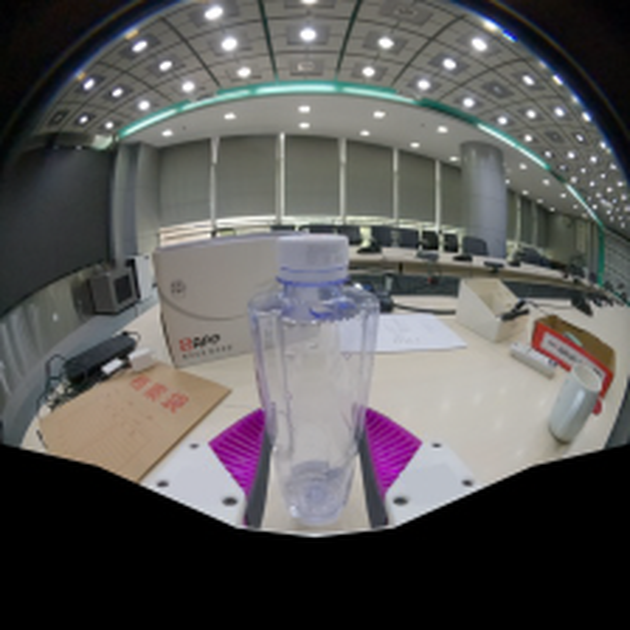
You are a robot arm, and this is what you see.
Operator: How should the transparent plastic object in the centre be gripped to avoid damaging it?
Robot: It should be held gently around its body, with only enough force to prevent slipping, because thin plastic may deform.
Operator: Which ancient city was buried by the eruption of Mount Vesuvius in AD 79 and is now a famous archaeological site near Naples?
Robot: The Roman city of Pompeii was buried by that eruption.
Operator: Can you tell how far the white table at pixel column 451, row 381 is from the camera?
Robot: 37 centimeters.
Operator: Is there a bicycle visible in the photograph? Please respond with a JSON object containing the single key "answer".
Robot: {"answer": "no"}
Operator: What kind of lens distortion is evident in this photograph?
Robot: The photograph shows strong fisheye distortion, with straight lines in the room appearing curved.
